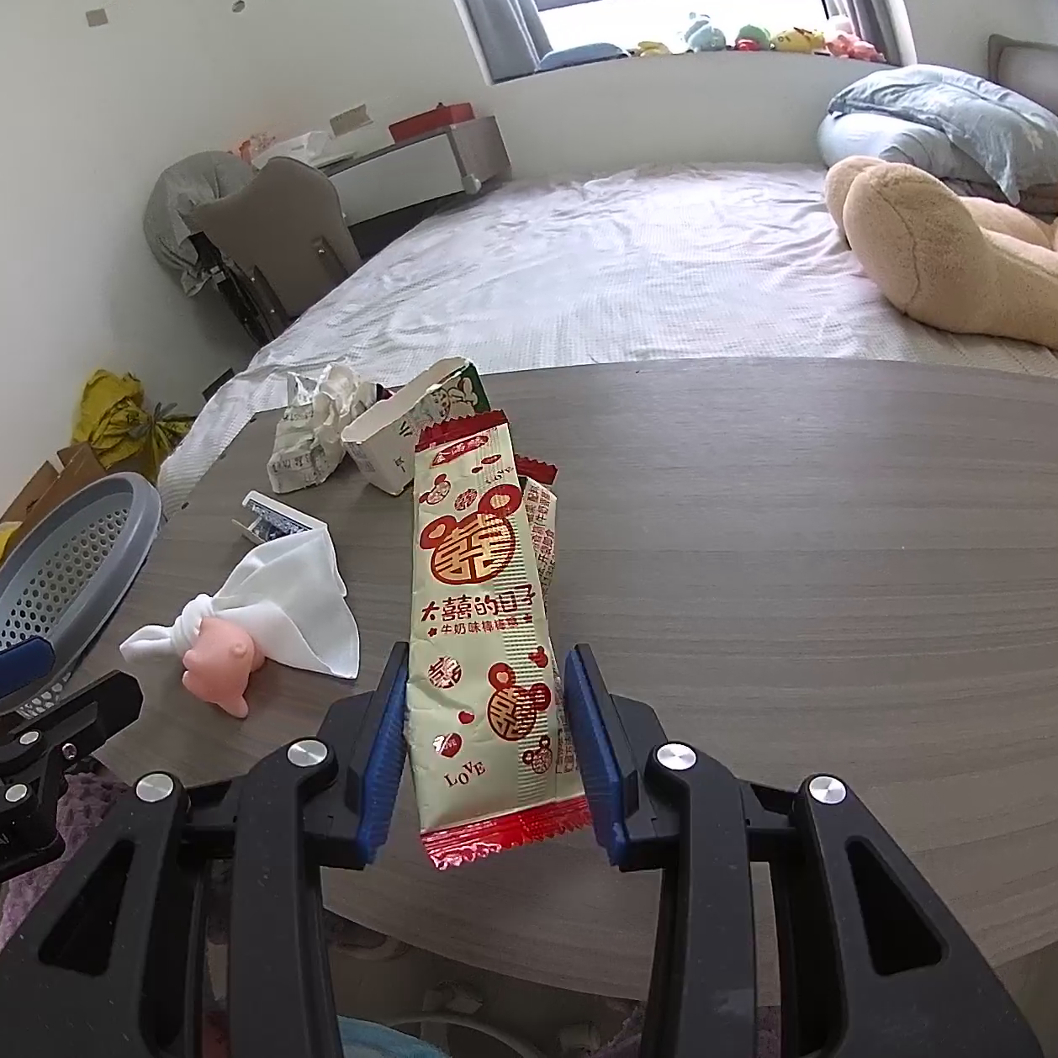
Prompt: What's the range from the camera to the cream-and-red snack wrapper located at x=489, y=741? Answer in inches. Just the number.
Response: 4

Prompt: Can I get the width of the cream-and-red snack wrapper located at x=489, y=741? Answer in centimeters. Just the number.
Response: 3

